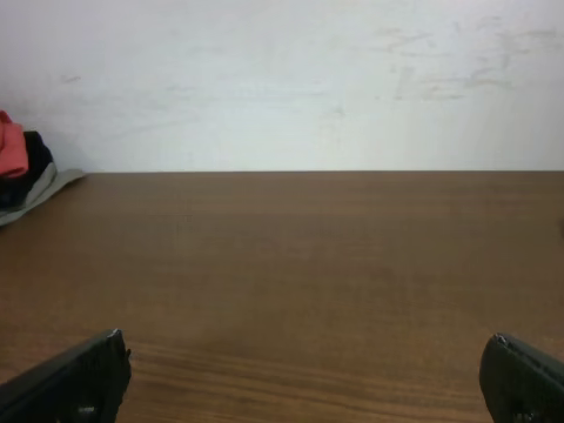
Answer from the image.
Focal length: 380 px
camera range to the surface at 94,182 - 0.706 metres.
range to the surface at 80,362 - 0.078 metres.
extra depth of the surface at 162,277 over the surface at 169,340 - 0.086 metres.
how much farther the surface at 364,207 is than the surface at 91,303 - 0.113 metres.
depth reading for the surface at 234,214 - 0.535 metres.
